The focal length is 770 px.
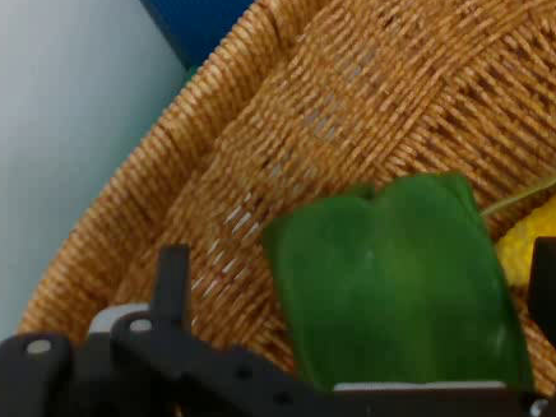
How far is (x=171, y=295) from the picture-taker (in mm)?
148

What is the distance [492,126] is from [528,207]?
35mm

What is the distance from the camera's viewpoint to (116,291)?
0.744ft

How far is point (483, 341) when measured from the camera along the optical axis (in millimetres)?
197

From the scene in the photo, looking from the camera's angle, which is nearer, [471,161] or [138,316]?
[138,316]

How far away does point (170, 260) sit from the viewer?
16.5 centimetres

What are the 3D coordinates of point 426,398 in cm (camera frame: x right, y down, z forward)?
(2.2, 2.8, 11.8)

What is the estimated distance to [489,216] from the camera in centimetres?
25.4

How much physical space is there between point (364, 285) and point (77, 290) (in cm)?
8.0

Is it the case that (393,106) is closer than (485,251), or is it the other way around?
(485,251)

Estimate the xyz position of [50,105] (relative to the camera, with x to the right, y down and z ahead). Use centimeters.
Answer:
(-14.0, -6.3, 46.5)

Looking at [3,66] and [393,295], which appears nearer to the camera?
[393,295]

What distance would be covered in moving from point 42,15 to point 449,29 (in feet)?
0.84

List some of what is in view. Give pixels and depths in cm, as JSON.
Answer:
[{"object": "green pepper", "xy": [392, 279], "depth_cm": 19.9}]

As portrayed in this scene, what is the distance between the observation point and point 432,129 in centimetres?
27.4

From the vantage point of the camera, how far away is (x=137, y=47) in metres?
0.54

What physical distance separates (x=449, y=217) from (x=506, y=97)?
0.09 m

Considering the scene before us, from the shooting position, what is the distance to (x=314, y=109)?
258 mm
